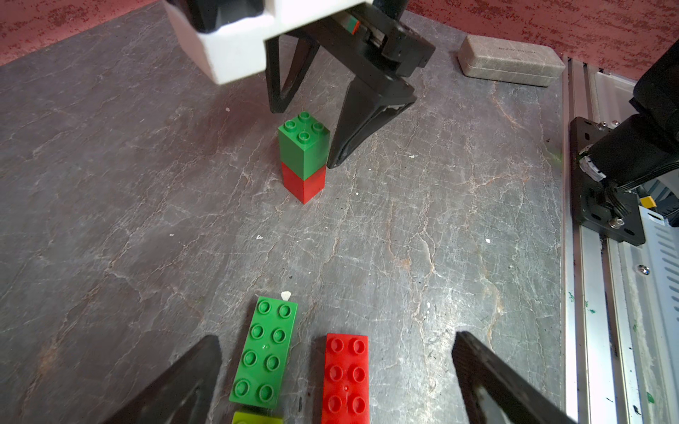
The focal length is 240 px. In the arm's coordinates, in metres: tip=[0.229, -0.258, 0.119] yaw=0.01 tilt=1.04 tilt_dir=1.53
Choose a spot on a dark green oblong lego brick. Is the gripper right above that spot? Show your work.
Dark green oblong lego brick: pixel (302, 133)
Where the gripper would land: (325, 357)
Offset right in the picture: about -0.026 m
Offset up in the picture: about 0.145 m
Picture right, in the arm's axes = (cos(yaw), sin(yaw)) = (cos(0.01), sin(0.01)) = (1.000, 0.010)
Picture up, in the arm's axes = (-sin(yaw), cos(yaw)) = (-0.010, 1.000)
Move = offset right * picture right + offset up * picture up = -0.026 * (1.000, 0.010) + 0.145 * (-0.010, 1.000) = (-0.027, 0.145) m
Target = tip + move = (0.229, -0.258) + (-0.027, 0.145) = (0.202, -0.113) m
Length of the move = sqrt((-0.027)^2 + 0.145^2) = 0.147 m
Lined up (within 0.02 m)? 0.147 >= 0.02, so no
